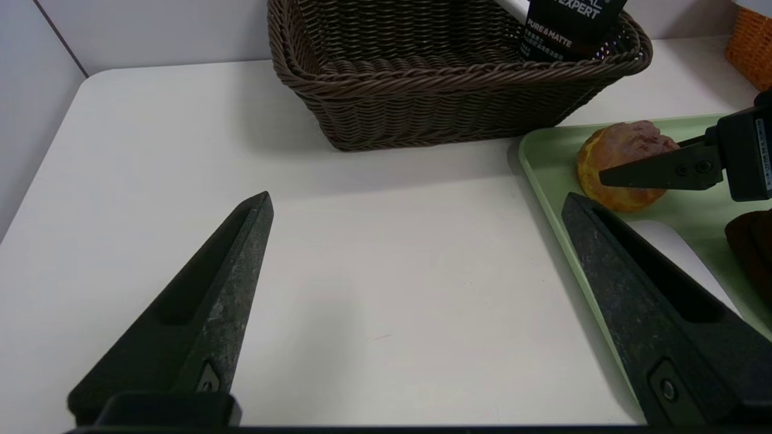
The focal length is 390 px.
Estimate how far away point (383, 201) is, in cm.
32.7
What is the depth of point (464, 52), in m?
0.443
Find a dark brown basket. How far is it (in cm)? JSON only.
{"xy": [398, 59], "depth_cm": 43.3}
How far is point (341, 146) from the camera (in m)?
0.350
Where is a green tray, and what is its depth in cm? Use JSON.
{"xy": [695, 211], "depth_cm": 32.6}
